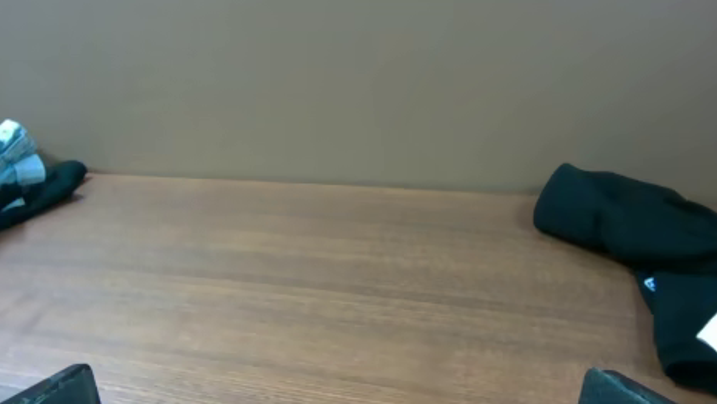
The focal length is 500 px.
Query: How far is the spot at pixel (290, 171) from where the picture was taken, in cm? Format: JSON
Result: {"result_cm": 66.5}
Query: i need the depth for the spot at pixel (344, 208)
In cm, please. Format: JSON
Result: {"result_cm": 59.0}
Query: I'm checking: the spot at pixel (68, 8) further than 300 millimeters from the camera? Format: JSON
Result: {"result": true}
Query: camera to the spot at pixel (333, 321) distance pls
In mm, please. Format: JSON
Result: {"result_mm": 403}
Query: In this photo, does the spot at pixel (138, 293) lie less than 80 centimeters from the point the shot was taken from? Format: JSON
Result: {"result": true}
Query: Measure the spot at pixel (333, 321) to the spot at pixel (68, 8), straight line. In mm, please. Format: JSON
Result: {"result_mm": 533}
